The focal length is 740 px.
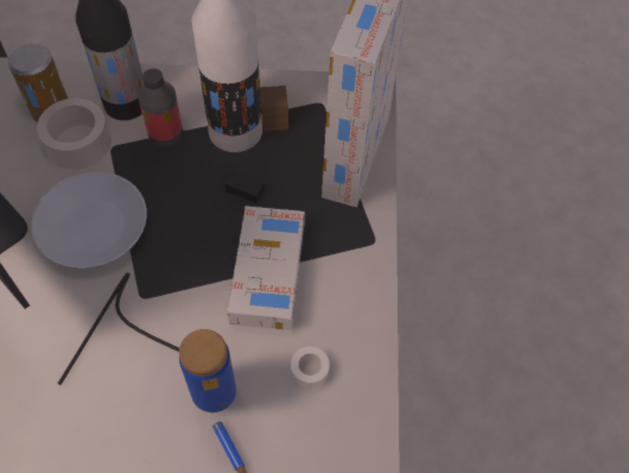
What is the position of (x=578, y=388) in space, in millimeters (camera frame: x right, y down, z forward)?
(696, 399, 1949)

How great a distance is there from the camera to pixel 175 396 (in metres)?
0.98

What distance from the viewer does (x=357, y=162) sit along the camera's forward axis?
1056 mm

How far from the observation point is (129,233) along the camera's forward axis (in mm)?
1099

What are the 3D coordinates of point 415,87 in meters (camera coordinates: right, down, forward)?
(0.335, -0.492, 2.497)

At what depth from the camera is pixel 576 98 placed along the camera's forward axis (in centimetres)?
248.8

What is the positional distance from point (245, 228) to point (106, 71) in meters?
0.33

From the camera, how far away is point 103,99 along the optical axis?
1.20m

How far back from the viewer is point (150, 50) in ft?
8.40

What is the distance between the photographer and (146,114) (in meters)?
1.14

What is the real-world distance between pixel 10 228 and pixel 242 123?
15.22 inches

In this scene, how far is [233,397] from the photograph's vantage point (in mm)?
963

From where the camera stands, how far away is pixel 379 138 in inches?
46.79

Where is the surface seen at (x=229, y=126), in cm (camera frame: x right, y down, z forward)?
(-13.1, -16.9, 114.7)
